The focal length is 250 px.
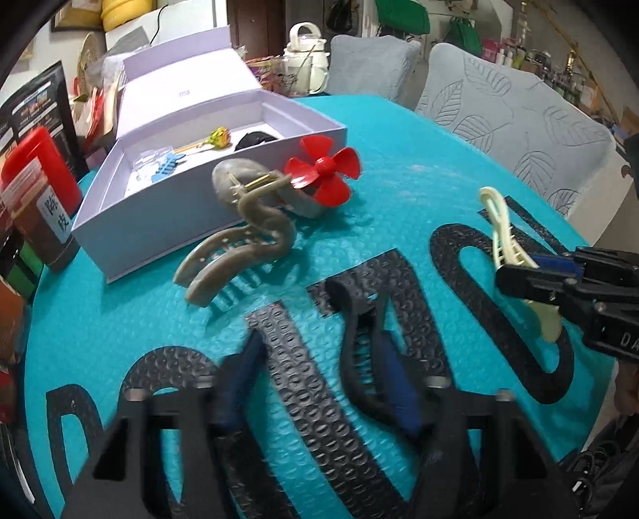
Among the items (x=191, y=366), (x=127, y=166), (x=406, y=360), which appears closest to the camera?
(x=406, y=360)

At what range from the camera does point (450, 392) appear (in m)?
0.067

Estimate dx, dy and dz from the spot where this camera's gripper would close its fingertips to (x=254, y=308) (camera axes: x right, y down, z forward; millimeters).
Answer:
(-36, -13, 5)

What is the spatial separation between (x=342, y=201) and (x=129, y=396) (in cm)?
15.9

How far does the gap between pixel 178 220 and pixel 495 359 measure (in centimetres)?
22.6

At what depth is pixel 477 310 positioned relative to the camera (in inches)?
5.29

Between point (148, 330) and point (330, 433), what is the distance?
0.122 m

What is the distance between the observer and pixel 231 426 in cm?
6.1

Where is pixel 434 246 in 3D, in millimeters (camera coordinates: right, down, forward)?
(86, -17, 167)

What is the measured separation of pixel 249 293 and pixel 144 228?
0.090 m

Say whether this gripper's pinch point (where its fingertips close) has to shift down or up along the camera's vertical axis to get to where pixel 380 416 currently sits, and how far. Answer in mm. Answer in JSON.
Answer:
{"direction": "down", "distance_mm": 33}

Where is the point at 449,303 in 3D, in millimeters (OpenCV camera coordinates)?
(83, 21, 138)

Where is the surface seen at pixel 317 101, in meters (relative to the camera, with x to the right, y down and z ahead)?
(-0.001, -0.308, 0.372)

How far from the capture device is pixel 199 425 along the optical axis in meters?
0.054

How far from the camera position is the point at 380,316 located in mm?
123

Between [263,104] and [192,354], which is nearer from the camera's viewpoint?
[192,354]

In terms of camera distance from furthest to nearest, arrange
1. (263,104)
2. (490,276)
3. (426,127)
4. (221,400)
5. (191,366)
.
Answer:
(426,127)
(263,104)
(490,276)
(191,366)
(221,400)

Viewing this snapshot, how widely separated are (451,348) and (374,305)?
5.3 cm

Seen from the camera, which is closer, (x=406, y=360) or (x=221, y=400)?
(x=221, y=400)

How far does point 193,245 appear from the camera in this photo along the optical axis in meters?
0.167

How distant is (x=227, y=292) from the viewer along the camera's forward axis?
0.467 ft

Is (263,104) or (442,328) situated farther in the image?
(263,104)

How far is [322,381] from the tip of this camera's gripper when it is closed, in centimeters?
2.8

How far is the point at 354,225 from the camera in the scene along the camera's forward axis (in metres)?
0.178

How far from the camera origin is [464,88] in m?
0.337

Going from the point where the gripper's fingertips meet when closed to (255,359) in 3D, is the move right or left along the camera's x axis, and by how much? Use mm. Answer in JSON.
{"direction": "left", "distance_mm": 28}
